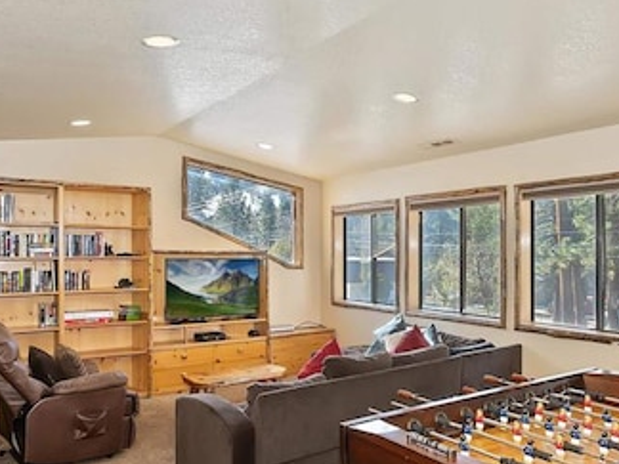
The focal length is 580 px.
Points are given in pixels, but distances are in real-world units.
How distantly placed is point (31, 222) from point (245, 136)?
2281 millimetres

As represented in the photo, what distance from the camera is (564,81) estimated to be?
3689 mm

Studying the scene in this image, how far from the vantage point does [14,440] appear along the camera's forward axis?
420 cm

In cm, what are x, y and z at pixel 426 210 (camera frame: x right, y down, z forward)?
(135, -24, 652)

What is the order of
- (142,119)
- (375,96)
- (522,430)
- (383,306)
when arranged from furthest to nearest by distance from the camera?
1. (383,306)
2. (142,119)
3. (375,96)
4. (522,430)

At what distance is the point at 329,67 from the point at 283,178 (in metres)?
3.98

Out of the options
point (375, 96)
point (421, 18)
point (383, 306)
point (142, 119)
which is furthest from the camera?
point (383, 306)

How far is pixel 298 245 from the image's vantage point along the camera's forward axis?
772cm

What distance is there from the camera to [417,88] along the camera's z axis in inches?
159

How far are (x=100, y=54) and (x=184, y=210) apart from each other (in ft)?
11.7

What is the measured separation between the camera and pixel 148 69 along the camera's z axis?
139 inches

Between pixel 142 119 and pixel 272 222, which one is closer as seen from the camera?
pixel 142 119

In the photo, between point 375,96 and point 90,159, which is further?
point 90,159

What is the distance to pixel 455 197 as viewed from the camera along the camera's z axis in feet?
19.6

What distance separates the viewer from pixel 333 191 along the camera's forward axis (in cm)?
778

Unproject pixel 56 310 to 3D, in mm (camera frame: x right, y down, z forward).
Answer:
(-2518, 790, 5879)

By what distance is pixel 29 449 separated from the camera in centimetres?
389

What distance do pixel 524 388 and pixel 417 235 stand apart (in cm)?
414

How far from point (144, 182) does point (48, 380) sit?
273 centimetres

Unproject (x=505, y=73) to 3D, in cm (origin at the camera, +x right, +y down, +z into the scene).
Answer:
(125, -101, 362)

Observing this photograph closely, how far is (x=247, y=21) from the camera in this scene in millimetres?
2769

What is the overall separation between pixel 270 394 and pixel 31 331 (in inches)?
135

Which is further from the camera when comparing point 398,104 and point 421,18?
point 398,104
